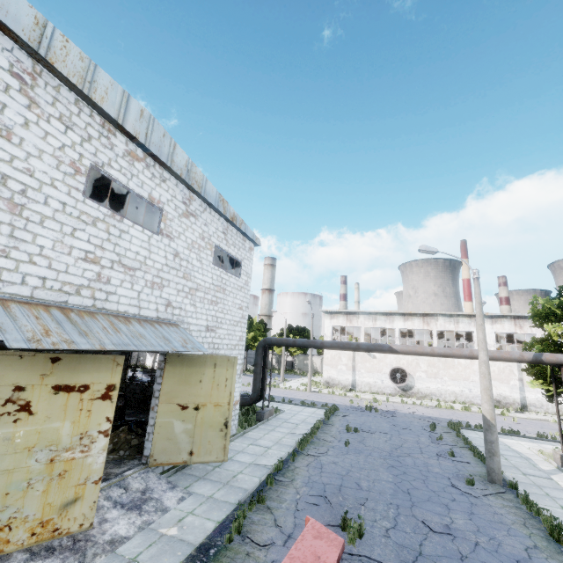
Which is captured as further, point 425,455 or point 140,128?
point 425,455

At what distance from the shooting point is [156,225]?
34.2ft

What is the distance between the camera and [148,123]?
959 cm

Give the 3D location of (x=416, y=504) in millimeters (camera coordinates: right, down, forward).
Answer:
(4475, 7390, 9328)

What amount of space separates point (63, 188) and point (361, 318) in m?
33.9

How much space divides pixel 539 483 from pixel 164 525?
14.6 meters

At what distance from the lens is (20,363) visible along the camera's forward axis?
238 inches

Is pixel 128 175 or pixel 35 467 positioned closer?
pixel 35 467

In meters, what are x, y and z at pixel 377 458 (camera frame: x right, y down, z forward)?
(4.50, 8.29, 13.16)

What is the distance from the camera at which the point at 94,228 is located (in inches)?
317

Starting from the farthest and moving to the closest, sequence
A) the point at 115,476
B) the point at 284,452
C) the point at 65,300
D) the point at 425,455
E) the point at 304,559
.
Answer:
the point at 425,455, the point at 284,452, the point at 115,476, the point at 65,300, the point at 304,559

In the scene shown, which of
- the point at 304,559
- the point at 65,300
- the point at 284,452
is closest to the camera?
the point at 304,559

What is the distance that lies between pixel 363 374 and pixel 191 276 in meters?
29.0

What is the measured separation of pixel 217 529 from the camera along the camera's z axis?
291 inches

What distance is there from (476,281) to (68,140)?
16312 mm

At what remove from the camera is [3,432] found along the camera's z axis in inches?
227

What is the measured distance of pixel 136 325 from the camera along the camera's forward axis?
8.73 meters

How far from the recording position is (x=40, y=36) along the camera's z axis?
6.57m

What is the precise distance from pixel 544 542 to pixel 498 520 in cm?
110

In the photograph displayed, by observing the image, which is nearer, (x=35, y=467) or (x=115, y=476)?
(x=35, y=467)

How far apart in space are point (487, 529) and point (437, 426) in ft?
44.4

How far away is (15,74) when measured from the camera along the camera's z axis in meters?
6.37

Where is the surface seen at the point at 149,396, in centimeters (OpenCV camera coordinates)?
(-826, 721, 1767)
